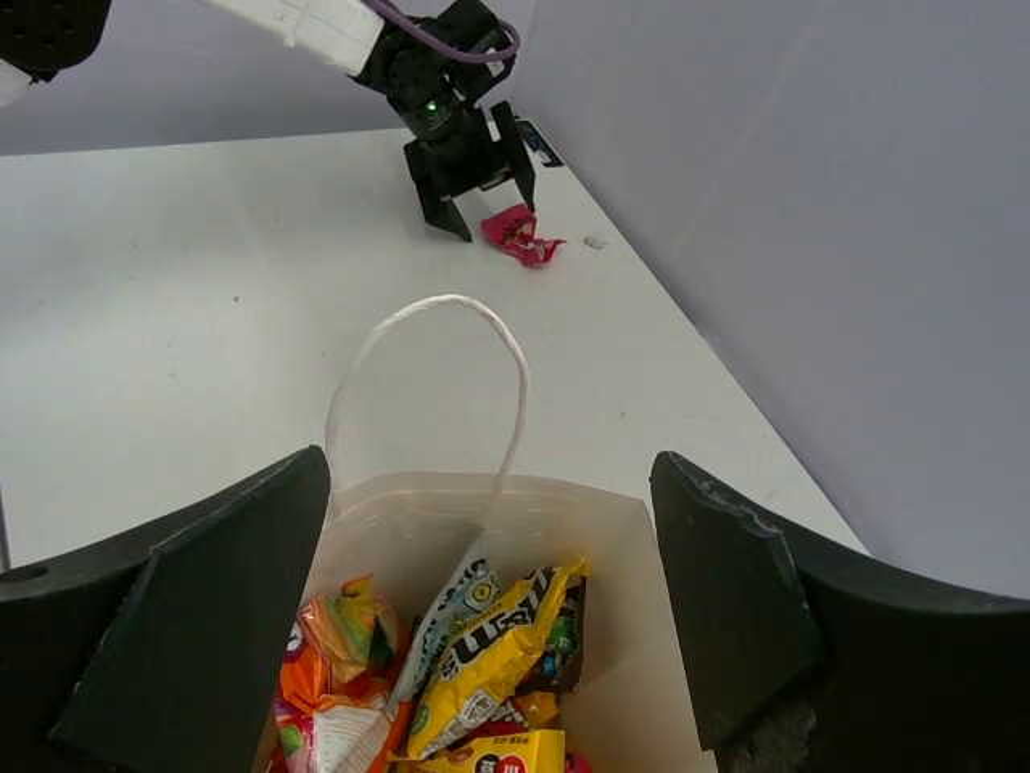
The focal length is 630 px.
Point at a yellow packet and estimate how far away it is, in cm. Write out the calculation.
Location: (485, 664)
Endpoints: (464, 629), (520, 680)
Apparent span = sqrt((520 - 464)**2 + (680 - 629)**2) = 76 px
True span ~ 3.9 cm
Depth = focal length * true span / apparent span = 630 * 3.9 / 76 = 32.3 cm
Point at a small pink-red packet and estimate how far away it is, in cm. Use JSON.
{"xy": [509, 229], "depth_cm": 76.9}
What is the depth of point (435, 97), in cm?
56.5
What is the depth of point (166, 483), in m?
0.503
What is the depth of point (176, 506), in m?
0.496
